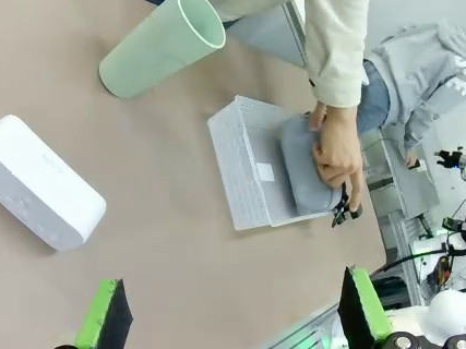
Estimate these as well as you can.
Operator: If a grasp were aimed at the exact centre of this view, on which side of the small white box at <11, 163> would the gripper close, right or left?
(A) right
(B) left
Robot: A
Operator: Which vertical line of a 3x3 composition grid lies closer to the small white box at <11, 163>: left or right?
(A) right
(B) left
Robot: B
